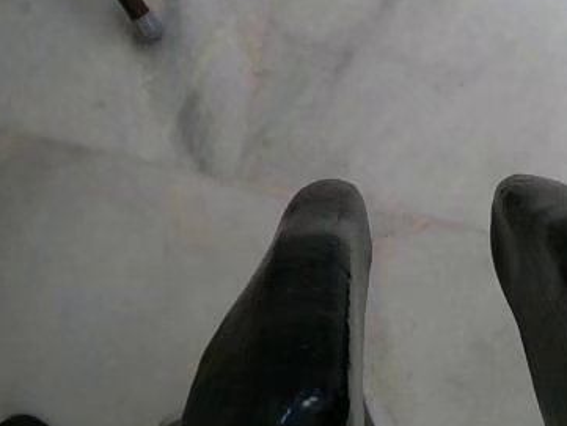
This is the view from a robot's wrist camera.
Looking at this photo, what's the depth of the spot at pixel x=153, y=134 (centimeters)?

Its depth is about 69.3 cm.

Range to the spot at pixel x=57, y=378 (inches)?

Depth: 27.8 in.

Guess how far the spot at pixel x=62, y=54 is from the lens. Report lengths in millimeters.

I'd say 712 mm.

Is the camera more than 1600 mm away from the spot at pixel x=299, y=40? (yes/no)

no

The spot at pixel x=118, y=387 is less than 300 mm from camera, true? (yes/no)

no

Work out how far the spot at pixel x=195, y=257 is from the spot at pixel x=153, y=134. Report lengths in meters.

They're about 0.138 m apart.

